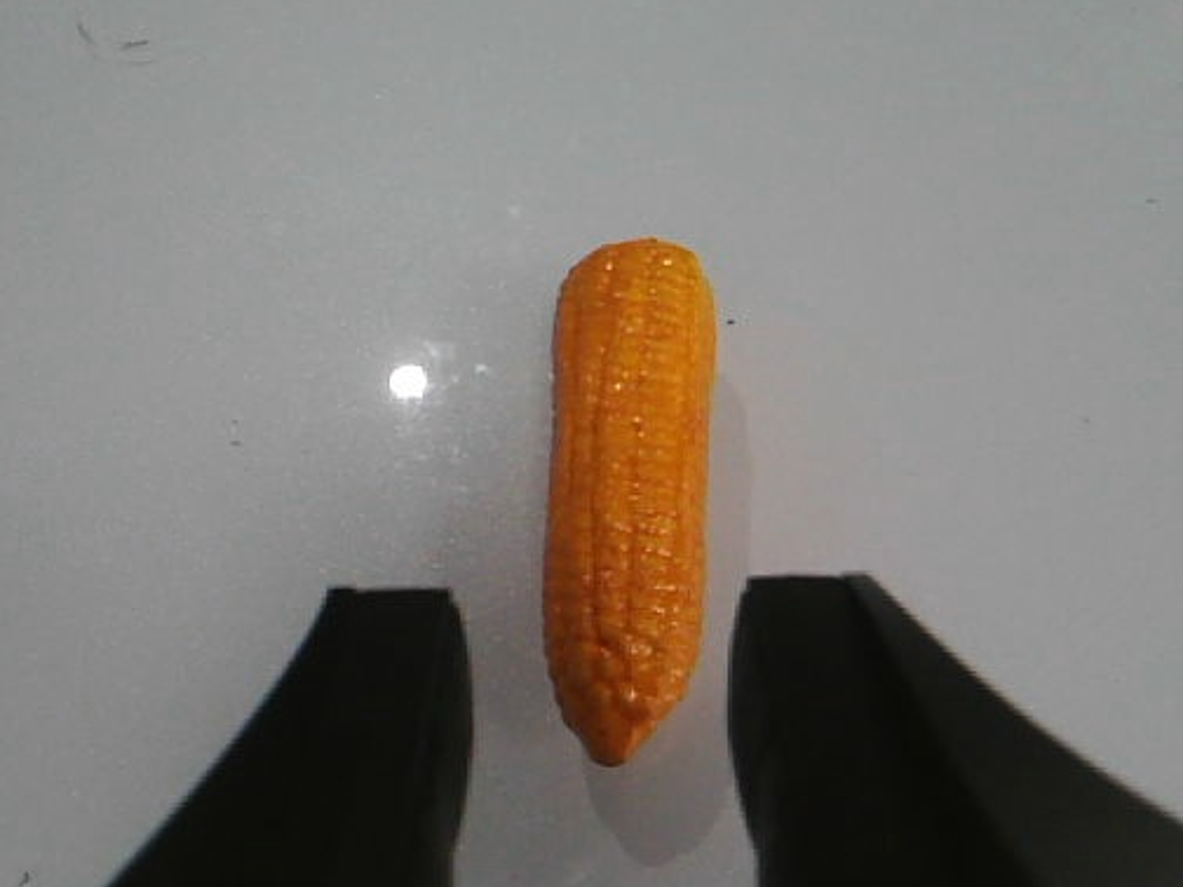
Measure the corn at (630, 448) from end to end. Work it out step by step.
Actual size ~ 13.3 cm
Edges: (616, 764), (640, 239)
Size in pixels = sqrt((640 - 616)**2 + (764 - 239)**2) = 526 px
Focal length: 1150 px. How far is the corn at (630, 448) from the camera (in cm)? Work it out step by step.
Depth = focal length * actual size / size in pixels = 1150 * 13.3 / 526 = 29.1 cm
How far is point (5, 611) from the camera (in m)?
0.309
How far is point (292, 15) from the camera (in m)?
0.427
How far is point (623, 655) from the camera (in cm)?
26.1
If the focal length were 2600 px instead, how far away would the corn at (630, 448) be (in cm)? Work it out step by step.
Depth = focal length * actual size / size in pixels = 2600 * 13.3 / 526 = 65.7 cm
